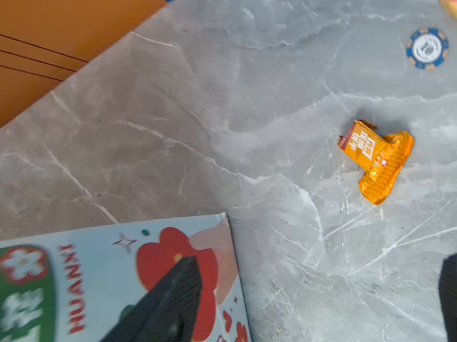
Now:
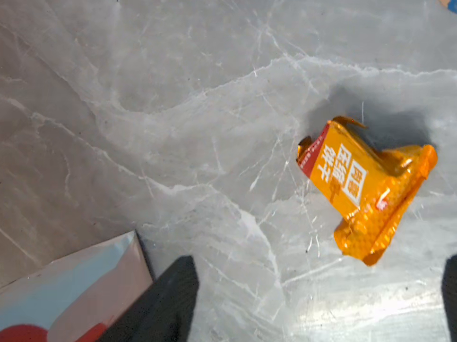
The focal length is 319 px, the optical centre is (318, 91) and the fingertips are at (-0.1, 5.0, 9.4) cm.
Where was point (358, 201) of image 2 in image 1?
[371, 157]
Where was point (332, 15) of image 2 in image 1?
[357, 72]
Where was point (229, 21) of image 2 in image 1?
[302, 77]
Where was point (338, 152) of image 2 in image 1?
[360, 135]
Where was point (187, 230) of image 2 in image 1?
[262, 207]
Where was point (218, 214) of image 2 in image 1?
[284, 193]
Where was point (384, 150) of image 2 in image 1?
[385, 135]
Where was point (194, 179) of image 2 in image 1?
[271, 171]
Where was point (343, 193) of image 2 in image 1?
[363, 154]
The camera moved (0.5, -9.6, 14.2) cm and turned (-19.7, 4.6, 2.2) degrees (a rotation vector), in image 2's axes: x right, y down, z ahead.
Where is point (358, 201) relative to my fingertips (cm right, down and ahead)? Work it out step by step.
Same point in image 1: (371, 157)
Lens distortion: small
Corrected for the turn = (371, 157) rotated by (19.7, -4.6, -2.2) degrees = (345, 44)
Disparity in y = 44 − 201 = -157 px
Pixels from centre = 44 − 91 = -47 px
Depth = (focal length × move down − pixels from centre × move ahead) / disparity = (319 × (-9.6) − (-47) × 14.2) / (-157) = (-3062.4 − (-667.4)) / (-157) = -2395 / (-157) = 15.3 cm
Right of the camera ≈ 1.9 cm
Down from the camera ≈ 4.9 cm
From the fingertips = (right, down, depth) − fingertips = (1.9, 4.9, 15.3) − (-0.1, 5.0, 9.4) = (2.0, -0.1, 5.9) cm
Between the fingers? no
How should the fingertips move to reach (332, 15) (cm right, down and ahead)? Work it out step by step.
Same point in image 1: (357, 72)
Lens distortion: small
Corrected for the turn = (357, 72) rotated by (19.7, -4.6, -2.2) degrees = (330, -46)
Disparity in y = -46 − 15 = -61 px
Pixels from centre = -46 − 91 = -137 px
Depth = (focal length × move down − pixels from centre × move ahead) / disparity = (319 × (-9.6) − (-137) × 14.2) / (-61) = (-3062.4 − (-1945.4)) / (-61) = -1117 / (-61) = 18.3 cm
Right of the camera ≈ 0.8 cm
Down from the camera ≈ -4.0 cm
From the fingertips = (right, down, depth) − fingertips = (0.8, -4.0, 18.3) − (-0.1, 5.0, 9.4) = (0.9, -9.0, 8.9) cm
Between the fingers? no
